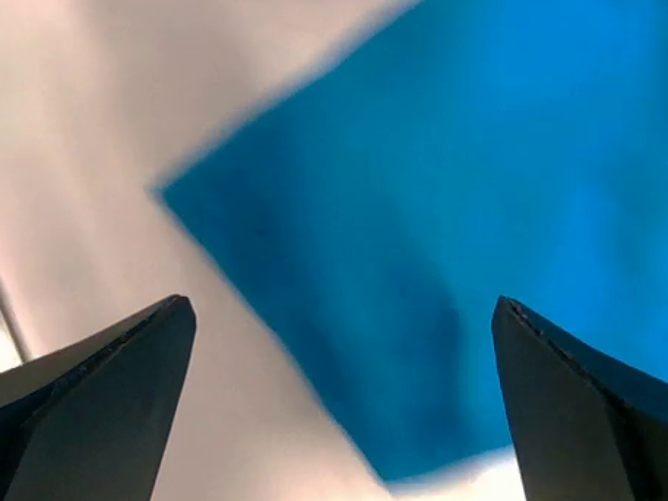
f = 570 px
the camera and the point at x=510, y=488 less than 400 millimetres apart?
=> yes
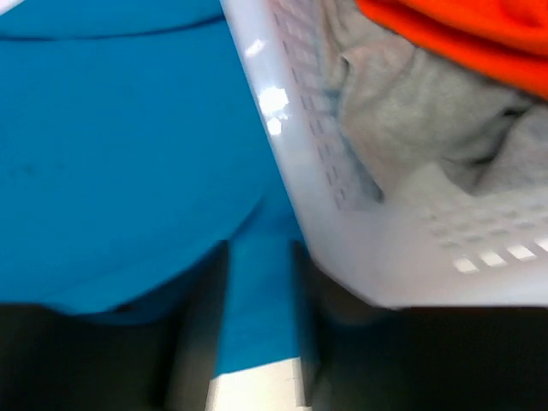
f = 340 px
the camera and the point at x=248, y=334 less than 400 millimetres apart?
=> yes
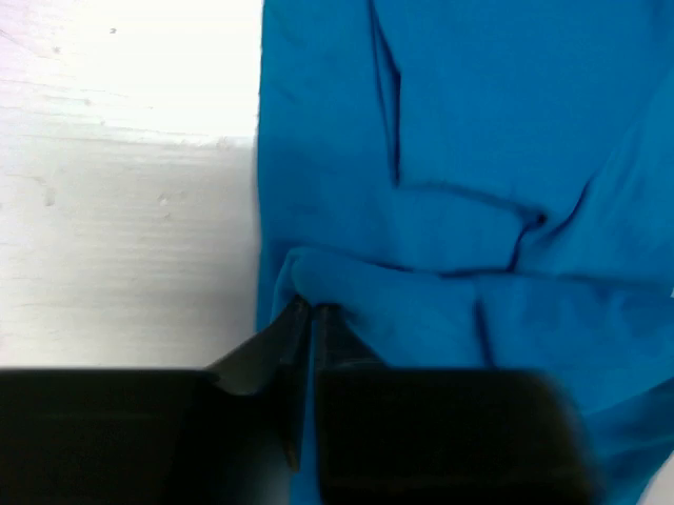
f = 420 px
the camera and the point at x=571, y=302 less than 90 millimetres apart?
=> no
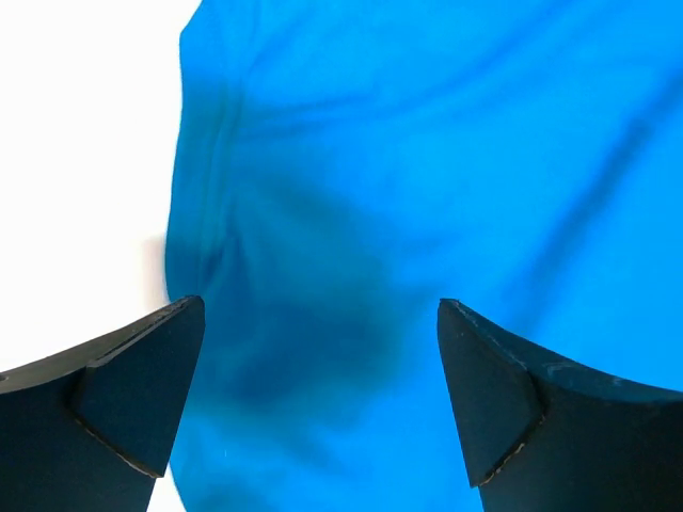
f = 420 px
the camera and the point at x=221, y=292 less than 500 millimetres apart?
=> yes
